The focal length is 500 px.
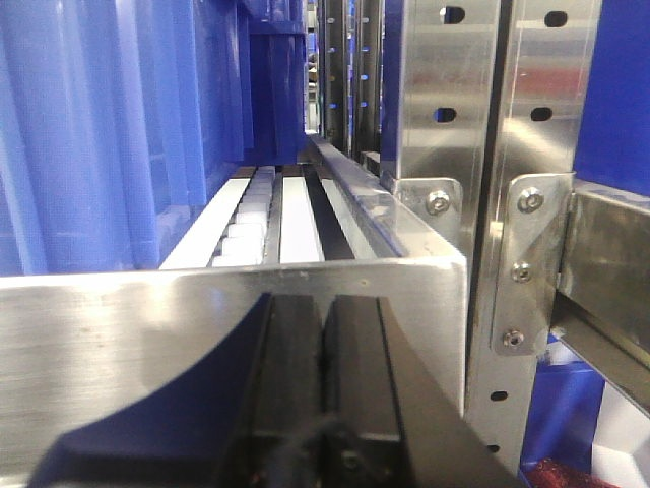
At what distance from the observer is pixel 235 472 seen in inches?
2.44

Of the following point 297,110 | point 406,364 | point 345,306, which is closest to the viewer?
point 406,364

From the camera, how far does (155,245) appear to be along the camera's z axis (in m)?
0.185

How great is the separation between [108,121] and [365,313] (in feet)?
0.346

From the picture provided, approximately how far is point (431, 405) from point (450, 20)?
22.0cm

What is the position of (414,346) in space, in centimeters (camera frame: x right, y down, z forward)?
(2.7, 3.3, 13.5)

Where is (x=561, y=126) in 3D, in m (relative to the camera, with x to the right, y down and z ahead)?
(0.137, -0.052, 0.279)

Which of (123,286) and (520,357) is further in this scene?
(520,357)

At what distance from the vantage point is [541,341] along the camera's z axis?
0.327 meters

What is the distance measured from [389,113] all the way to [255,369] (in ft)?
0.738

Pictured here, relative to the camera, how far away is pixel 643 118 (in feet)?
0.919

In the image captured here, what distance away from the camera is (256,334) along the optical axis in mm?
96

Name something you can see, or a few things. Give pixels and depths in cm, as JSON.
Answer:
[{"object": "blue bin wall", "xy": [91, 131], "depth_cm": 15.4}, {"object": "brushed-metal shelf lip", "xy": [121, 356], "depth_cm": 15.7}]

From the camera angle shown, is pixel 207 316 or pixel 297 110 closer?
pixel 207 316

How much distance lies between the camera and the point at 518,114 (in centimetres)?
27.4

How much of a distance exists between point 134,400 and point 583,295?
25.4 cm

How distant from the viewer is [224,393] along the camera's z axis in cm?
7.5

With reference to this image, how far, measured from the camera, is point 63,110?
14.8 centimetres
